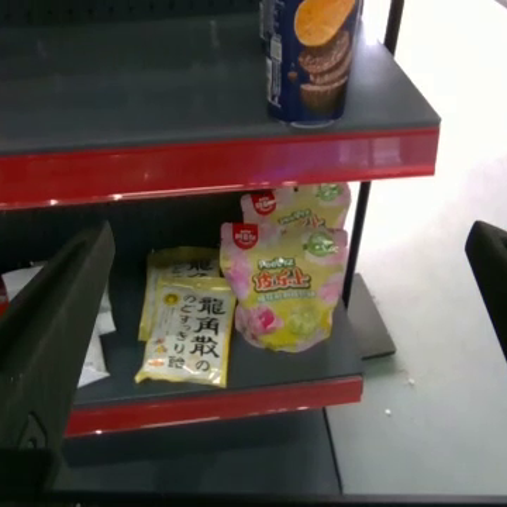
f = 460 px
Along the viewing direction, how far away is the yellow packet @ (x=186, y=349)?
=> Approximately 70.6 cm.
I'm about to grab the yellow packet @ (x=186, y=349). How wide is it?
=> 12.2 cm, roughly.
